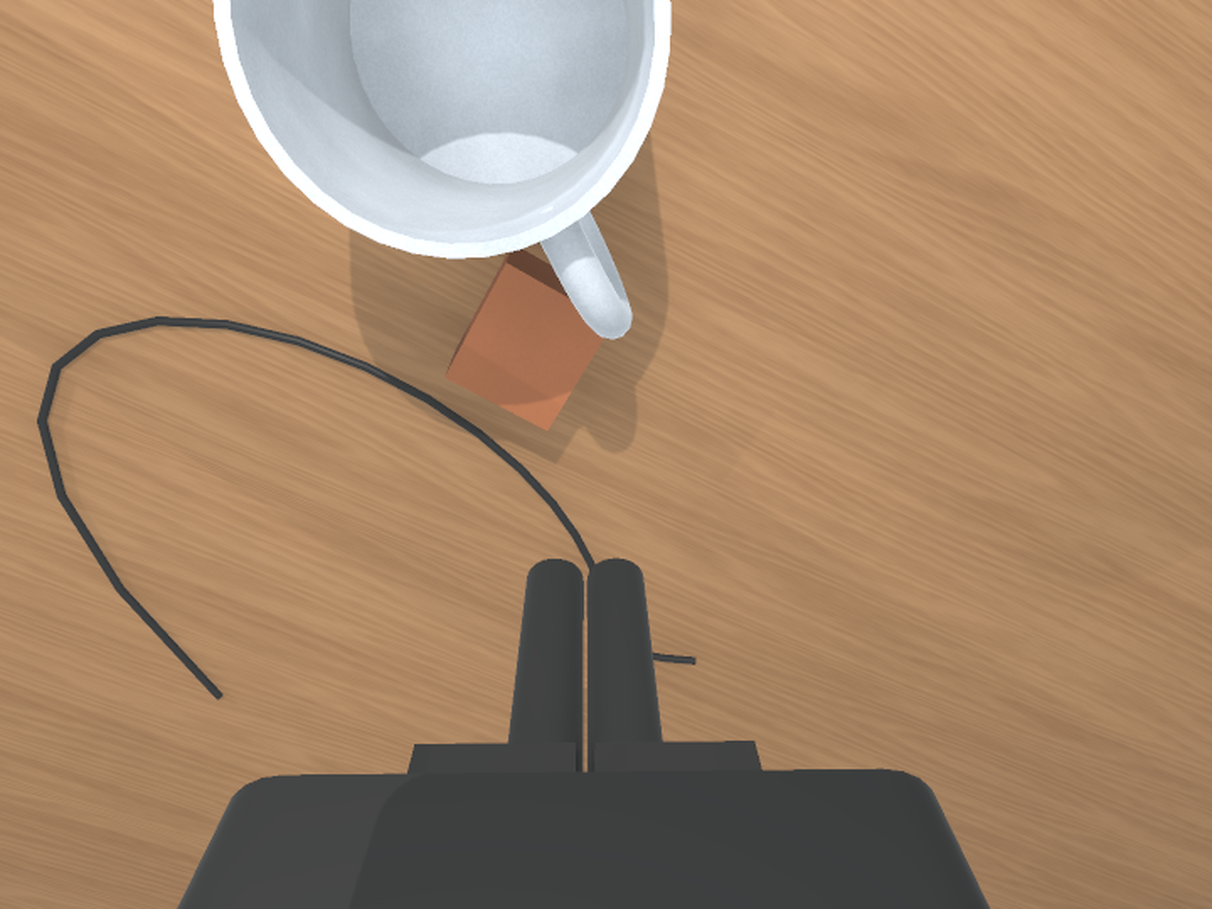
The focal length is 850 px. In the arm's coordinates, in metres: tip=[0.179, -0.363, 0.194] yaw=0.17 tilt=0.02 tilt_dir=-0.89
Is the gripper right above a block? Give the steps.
Block: at (524, 342)
Spot straight below the gripper: (580, 363)
Offset right in the image ≈ -0.016 m
Offset up in the image ≈ 0.017 m
Image right, in the arm's axes = (cos(yaw), sin(yaw)) = (cos(0.17), sin(0.17)) = (0.986, 0.169)
Image up, in the arm's axes = (-sin(yaw), cos(yaw)) = (-0.169, 0.986)
Move = offset right * image right + offset up * image up = -0.016 * (0.986, 0.169) + 0.017 * (-0.169, 0.986) = (-0.019, 0.014) m
Goal = tip + move = (0.179, -0.363) + (-0.019, 0.014) = (0.160, -0.349) m
Distance to move = sqrt((-0.019)^2 + 0.014^2) = 0.024 m
Lined up (within 0.02 m)? 0.024 >= 0.02, so no
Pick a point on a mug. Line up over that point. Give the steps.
Mug: at (458, 120)
Spot straight below the gripper: (580, 363)
Offset right in the image ≈ -0.035 m
Offset up in the image ≈ 0.077 m
Image right, in the arm's axes = (cos(yaw), sin(yaw)) = (cos(0.17), sin(0.17)) = (0.986, 0.169)
Image up, in the arm's axes = (-sin(yaw), cos(yaw)) = (-0.169, 0.986)
Move = offset right * image right + offset up * image up = -0.035 * (0.986, 0.169) + 0.077 * (-0.169, 0.986) = (-0.048, 0.070) m
Goal = tip + move = (0.179, -0.363) + (-0.048, 0.070) = (0.131, -0.293) m
Distance to move = sqrt((-0.048)^2 + 0.070^2) = 0.085 m
Lined up before moving (within 0.02 m)? 0.085 >= 0.02, so no
